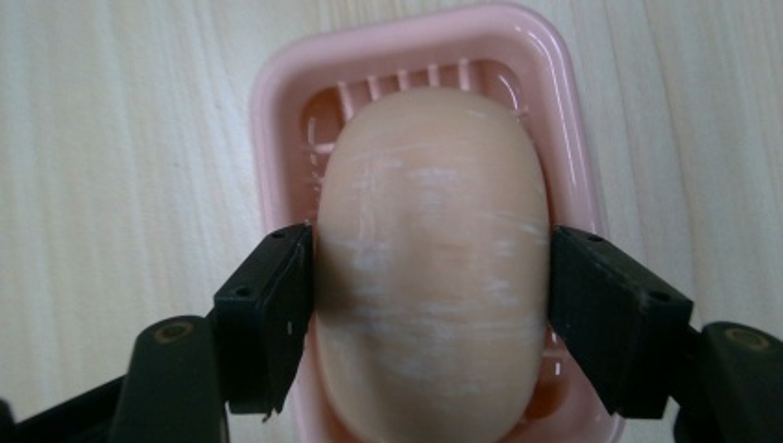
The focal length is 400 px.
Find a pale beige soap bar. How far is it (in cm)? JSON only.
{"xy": [433, 248], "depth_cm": 7.5}
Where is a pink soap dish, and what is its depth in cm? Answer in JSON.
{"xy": [484, 50], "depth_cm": 10.4}
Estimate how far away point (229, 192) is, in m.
0.141
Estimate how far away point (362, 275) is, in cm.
7.8
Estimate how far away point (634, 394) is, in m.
0.067
